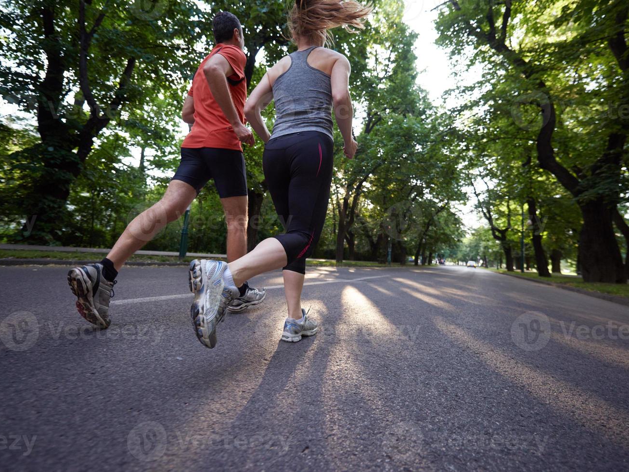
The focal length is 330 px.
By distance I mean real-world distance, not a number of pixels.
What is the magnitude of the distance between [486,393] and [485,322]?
7.02ft

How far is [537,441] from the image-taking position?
1.23 m

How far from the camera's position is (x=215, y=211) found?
25.5 m

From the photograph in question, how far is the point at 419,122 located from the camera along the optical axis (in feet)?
58.2

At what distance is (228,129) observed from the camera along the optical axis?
2.55 m

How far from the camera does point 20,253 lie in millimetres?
6477

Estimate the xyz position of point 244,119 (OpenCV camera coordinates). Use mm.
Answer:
(-625, -1028, 2896)

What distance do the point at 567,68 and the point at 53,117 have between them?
1660 centimetres

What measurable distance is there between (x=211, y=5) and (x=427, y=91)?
17.6 m

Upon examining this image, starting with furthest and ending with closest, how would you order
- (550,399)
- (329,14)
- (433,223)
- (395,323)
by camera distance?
(433,223)
(395,323)
(329,14)
(550,399)

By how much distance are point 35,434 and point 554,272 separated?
154ft

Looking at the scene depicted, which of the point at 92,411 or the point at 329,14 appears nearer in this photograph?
the point at 92,411

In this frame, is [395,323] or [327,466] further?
[395,323]

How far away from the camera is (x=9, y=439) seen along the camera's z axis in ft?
3.12

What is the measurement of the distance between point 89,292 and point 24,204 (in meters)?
9.87

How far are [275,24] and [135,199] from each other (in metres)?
10.9

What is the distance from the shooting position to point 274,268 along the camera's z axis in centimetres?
173

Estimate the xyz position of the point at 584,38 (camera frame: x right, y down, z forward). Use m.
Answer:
(7.30, -5.33, 9.05)

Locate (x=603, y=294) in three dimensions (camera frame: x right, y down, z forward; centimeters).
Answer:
(813, 163, 941)

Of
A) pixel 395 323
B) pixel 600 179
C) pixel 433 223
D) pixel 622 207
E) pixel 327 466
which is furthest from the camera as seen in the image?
pixel 433 223

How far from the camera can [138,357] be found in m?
1.73

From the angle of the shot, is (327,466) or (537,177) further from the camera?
(537,177)

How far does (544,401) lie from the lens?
160 cm
